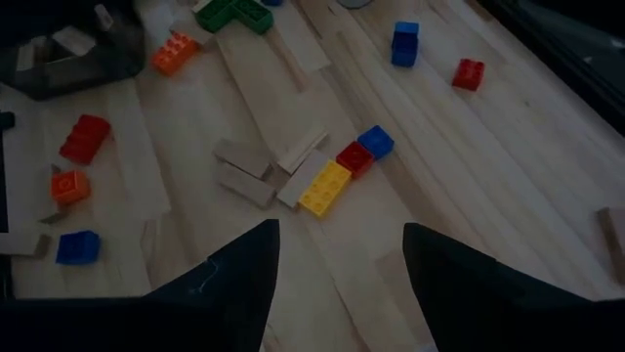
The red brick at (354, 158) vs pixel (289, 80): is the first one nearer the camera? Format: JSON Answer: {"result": true}
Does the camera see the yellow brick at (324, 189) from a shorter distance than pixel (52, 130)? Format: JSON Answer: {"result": true}
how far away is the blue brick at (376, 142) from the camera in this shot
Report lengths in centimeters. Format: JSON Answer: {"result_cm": 37.7}
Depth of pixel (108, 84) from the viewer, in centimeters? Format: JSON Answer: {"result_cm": 47.6}
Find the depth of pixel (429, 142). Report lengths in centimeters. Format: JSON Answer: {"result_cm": 39.5}
